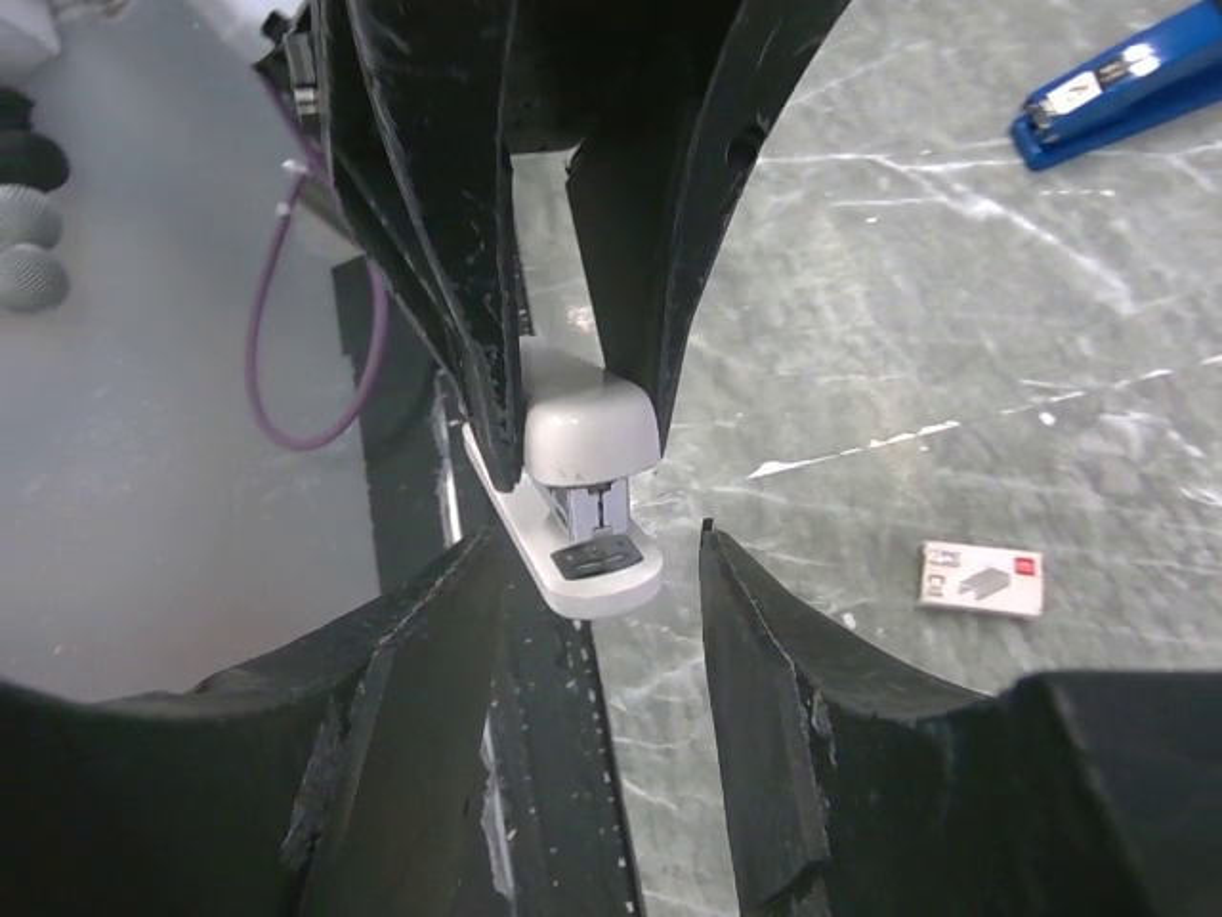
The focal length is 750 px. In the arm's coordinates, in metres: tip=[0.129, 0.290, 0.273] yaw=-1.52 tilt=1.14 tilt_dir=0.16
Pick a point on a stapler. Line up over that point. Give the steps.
Stapler: at (1159, 75)
Spot straight below the gripper: (629, 562)
Gap right in the image ~ 0.219 m
Gap up in the image ~ 0.248 m
Image right, in the arm's axes = (cos(yaw), sin(yaw)) = (cos(-1.52), sin(-1.52)) = (0.051, -0.999)
Image up, in the arm's axes = (-sin(yaw), cos(yaw)) = (0.999, 0.051)
Move = gap right * image right + gap up * image up = 0.219 * (0.051, -0.999) + 0.248 * (0.999, 0.051) = (0.259, -0.206) m
Goal = tip + move = (0.129, 0.290) + (0.259, -0.206) = (0.388, 0.084) m
Distance to move = sqrt(0.259**2 + (-0.206)**2) = 0.331 m
Lined up already (within 0.02 m)? 0.331 >= 0.02, so no
